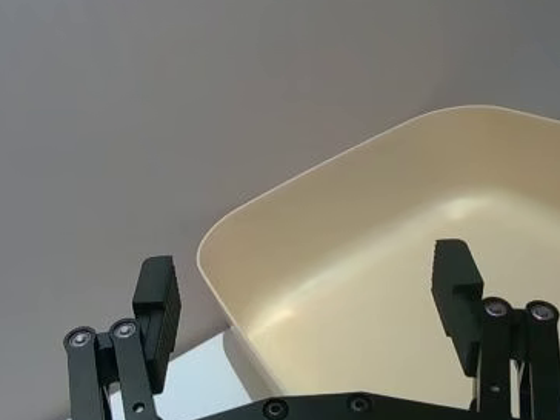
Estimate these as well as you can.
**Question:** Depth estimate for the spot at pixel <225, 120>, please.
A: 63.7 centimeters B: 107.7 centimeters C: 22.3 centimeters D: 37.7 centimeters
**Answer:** D

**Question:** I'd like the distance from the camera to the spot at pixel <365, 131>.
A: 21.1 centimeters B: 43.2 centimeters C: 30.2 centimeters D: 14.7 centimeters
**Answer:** B

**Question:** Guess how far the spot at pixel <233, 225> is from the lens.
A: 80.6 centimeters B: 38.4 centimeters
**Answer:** B

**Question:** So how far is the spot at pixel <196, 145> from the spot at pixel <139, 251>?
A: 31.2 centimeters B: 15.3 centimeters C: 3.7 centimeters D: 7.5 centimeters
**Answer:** D

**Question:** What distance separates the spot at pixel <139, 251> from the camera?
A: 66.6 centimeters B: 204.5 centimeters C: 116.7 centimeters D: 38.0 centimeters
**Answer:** D

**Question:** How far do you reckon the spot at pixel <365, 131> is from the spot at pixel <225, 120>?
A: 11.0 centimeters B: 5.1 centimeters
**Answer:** A

